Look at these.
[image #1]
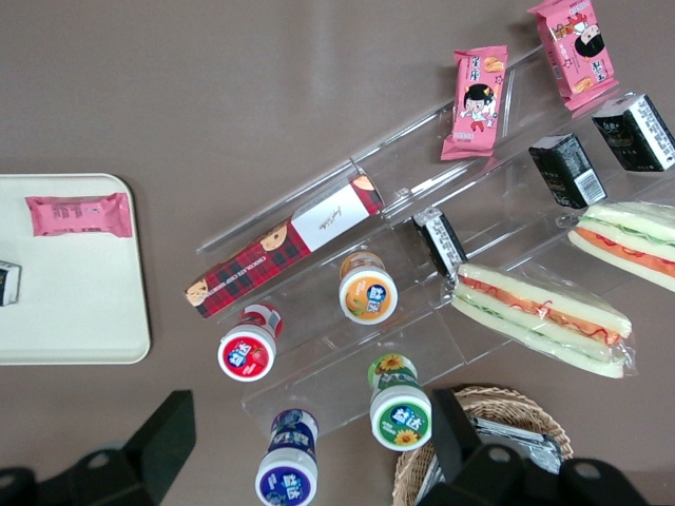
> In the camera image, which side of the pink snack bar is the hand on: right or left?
Left
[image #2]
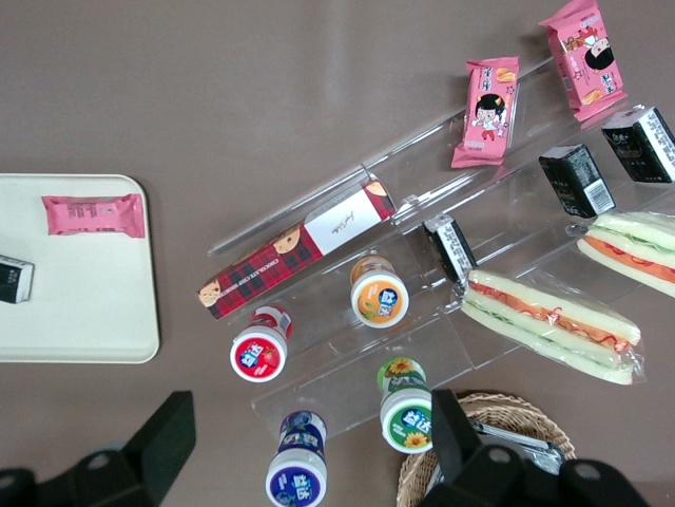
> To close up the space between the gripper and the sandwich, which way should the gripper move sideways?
Right
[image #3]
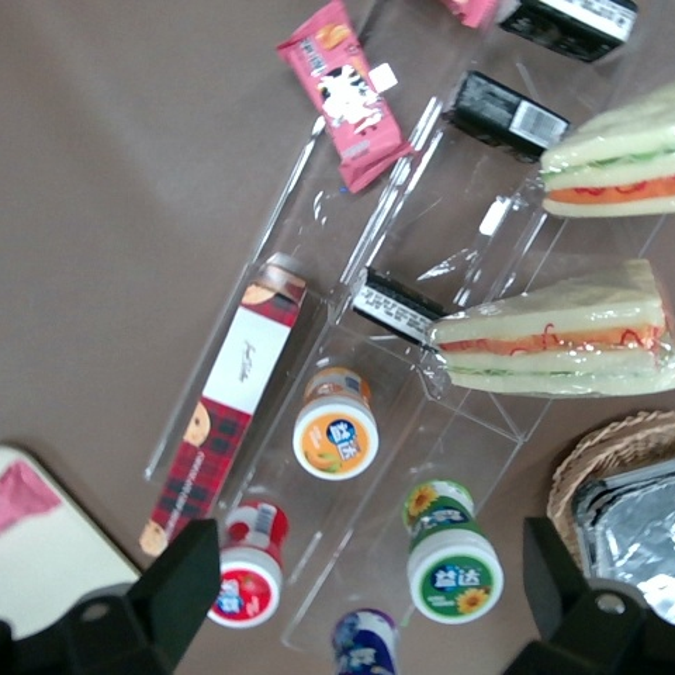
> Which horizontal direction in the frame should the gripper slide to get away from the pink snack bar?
Right
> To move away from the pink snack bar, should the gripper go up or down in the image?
Down
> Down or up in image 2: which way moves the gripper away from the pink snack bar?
Down
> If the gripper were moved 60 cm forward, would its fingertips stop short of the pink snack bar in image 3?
Nope
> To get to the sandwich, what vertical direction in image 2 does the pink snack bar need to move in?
Down
